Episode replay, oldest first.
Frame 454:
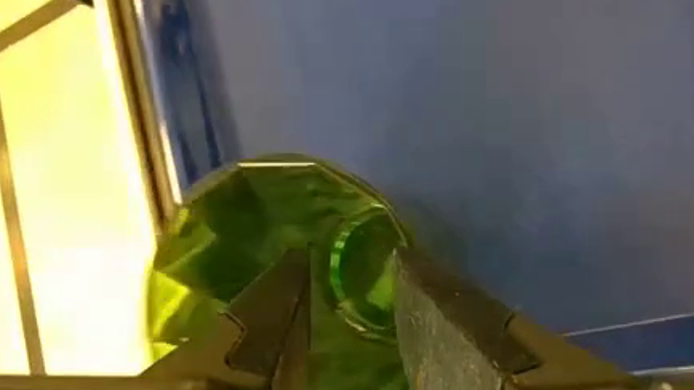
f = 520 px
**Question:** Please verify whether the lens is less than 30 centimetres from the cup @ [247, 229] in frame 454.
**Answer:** yes

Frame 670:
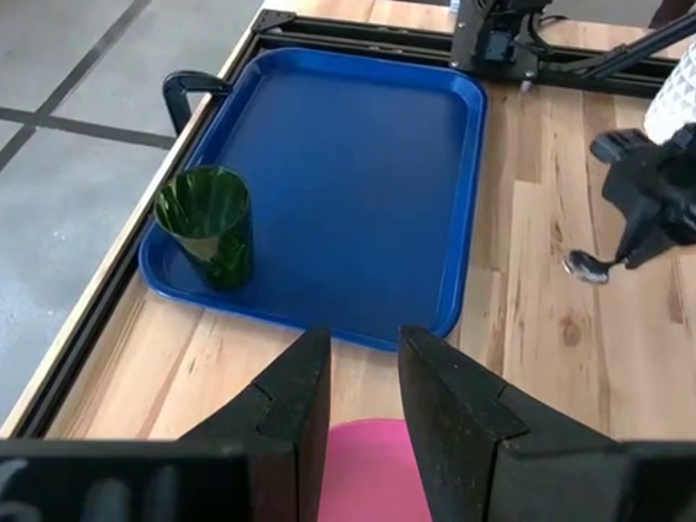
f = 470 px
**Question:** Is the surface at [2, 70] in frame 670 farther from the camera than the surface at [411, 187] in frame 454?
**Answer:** yes

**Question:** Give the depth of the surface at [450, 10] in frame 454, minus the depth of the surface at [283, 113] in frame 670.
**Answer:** -43.9 centimetres

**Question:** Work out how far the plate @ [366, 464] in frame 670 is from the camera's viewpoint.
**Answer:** about 39.4 centimetres

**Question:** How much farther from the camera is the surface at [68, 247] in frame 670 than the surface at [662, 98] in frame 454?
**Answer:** 137.5 centimetres

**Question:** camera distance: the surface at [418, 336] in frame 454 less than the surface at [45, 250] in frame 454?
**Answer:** yes

